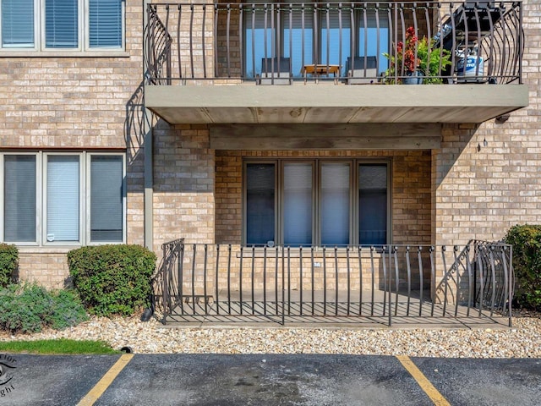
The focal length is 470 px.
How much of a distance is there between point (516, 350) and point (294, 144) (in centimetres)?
420

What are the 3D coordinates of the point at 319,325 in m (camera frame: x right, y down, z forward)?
(0.65, 1.64, 6.31)

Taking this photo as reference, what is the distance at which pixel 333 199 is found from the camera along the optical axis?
887 cm

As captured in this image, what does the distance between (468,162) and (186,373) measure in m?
5.41

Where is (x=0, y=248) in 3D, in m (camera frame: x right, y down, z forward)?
(-4.16, 0.70, 7.23)

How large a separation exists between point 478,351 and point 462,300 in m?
2.19

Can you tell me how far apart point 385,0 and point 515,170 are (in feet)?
12.3

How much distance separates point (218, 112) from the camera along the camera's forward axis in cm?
674

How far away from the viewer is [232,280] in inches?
340

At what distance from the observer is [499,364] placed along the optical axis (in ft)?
16.6

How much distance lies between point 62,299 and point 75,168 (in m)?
2.26

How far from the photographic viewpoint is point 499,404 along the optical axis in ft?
13.5

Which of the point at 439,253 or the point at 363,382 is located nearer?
the point at 363,382

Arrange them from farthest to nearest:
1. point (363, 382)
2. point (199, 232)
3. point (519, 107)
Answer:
point (199, 232)
point (519, 107)
point (363, 382)

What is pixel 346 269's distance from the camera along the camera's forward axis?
8523 mm

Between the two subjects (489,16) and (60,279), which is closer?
(489,16)

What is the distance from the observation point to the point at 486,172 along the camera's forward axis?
7.49 meters

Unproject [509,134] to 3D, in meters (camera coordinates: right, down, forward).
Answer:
(3.81, -1.08, 7.48)

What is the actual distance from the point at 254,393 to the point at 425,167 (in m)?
5.80

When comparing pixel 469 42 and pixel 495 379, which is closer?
pixel 495 379

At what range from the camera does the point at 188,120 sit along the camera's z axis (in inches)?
286

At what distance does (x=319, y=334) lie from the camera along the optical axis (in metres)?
6.00

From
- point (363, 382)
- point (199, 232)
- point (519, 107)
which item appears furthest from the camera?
point (199, 232)
